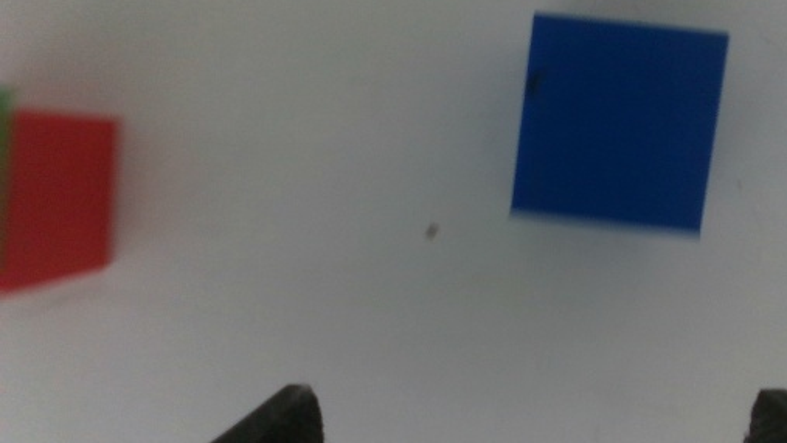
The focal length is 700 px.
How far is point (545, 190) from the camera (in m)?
0.175
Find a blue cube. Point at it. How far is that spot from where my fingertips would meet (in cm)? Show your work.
Where the fingertips would meet: pixel (536, 436), depth ≈ 11.9 cm
Blue cube: pixel (623, 86), depth ≈ 17.0 cm
Ahead = object depth − fingertip depth = 17.0 − 11.9 = 5.1 cm
Right of the fingertips ≈ 2.4 cm
Down from the fingertips ≈ -7.1 cm
Total distance = √(ahead² + right² + down²) = √(5.1² + 2.4² + (-7.1)²) = 9.1 cm
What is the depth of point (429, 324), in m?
0.239
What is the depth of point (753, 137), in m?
0.220
